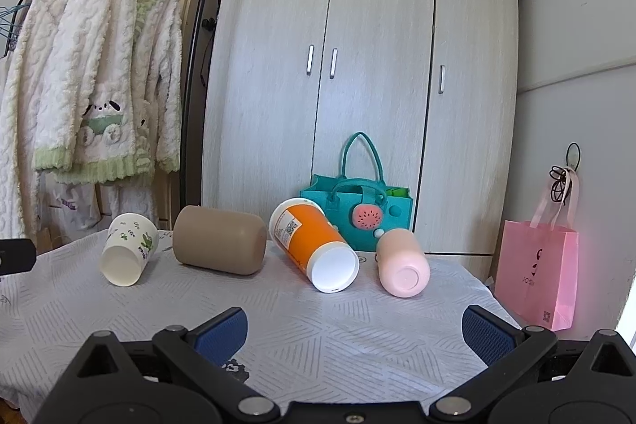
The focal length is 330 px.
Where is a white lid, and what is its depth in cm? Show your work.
Pixel: (333, 268)
Opposite edges: (314, 286), (351, 249)
Apparent size = sqrt((351 - 314)^2 + (286 - 249)^2) = 52 px
Physical size ≈ 5.8 cm
Distance from the camera = focal length * physical size / apparent size = 330 * 5.8 / 52 = 36.8 cm
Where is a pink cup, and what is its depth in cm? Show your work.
Pixel: (402, 264)
Opposite edges: (378, 270), (424, 255)
Apparent size = sqrt((424 - 378)^2 + (270 - 255)^2) = 48 px
Physical size ≈ 5.5 cm
Distance from the camera = focal length * physical size / apparent size = 330 * 5.5 / 48 = 37.8 cm
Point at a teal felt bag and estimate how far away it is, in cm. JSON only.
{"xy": [363, 207], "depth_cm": 83.6}
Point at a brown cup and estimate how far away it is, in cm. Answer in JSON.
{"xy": [228, 242], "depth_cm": 36.2}
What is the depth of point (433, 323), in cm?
33.0
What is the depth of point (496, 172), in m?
1.108
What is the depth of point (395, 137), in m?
1.019
